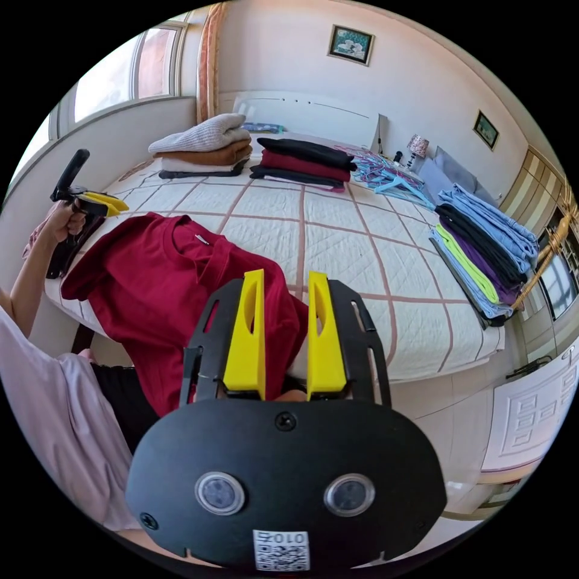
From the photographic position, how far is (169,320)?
0.230 m

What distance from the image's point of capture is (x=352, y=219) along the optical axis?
1.476ft

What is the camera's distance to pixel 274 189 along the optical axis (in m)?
0.497

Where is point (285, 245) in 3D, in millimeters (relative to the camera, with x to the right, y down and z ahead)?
(-9, -107, 353)

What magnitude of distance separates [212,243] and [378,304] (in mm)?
345

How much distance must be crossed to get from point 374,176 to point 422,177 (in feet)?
5.431

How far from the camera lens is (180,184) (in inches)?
19.11

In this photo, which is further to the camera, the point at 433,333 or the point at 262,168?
the point at 262,168

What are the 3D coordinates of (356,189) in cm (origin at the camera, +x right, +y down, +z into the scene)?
(28.7, -45.4, 60.8)

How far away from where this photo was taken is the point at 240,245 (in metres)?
0.338

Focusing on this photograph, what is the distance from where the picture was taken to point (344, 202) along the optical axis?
51.1 centimetres

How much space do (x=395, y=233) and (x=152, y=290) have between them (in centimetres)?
64.2

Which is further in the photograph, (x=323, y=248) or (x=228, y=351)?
(x=323, y=248)

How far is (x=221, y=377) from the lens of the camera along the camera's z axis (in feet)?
0.202

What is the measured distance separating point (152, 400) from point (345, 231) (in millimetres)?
544

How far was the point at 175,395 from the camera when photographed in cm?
19.4

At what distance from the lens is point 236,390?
0.060m

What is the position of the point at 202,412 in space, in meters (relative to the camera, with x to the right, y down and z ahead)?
(-0.029, 0.039, 0.044)

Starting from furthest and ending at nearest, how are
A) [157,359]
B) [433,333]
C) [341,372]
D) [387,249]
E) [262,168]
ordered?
[262,168]
[387,249]
[433,333]
[157,359]
[341,372]

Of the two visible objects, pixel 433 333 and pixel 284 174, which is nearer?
pixel 433 333

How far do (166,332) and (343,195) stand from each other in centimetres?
66.0

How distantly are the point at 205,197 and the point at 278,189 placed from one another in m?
0.237

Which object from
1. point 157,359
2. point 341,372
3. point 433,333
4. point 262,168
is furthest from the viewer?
point 262,168
